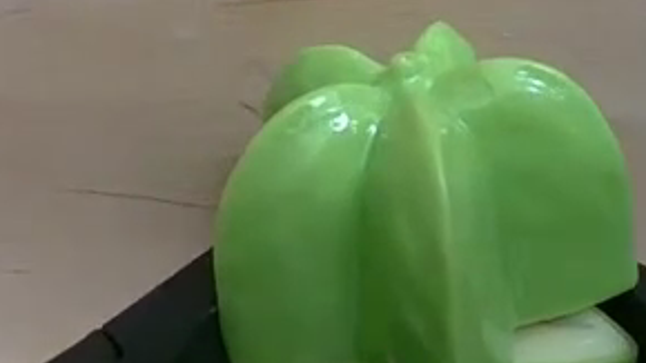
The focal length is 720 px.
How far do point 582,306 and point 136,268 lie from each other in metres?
0.07

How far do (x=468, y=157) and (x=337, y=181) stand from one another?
0.048ft

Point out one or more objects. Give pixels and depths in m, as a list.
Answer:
- light green fruit (424,279): 0.076 m

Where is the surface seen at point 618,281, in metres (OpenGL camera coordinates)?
(0.035, -0.012, -0.083)

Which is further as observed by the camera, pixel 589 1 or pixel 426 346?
pixel 589 1

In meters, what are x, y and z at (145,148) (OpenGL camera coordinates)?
(-0.026, 0.005, -0.109)

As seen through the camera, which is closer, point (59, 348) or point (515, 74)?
point (515, 74)

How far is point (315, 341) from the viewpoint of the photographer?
3.30 inches

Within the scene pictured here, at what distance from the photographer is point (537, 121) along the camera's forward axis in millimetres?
78

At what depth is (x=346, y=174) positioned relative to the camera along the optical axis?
0.08 m

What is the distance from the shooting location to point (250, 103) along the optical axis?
0.353 feet

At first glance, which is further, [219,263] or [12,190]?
[12,190]

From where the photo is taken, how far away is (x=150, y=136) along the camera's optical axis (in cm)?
10.8

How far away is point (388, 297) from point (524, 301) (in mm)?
16

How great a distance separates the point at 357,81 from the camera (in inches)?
3.47

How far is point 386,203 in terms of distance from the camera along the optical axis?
0.08m

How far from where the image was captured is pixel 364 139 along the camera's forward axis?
0.263ft

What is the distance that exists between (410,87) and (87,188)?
0.06m
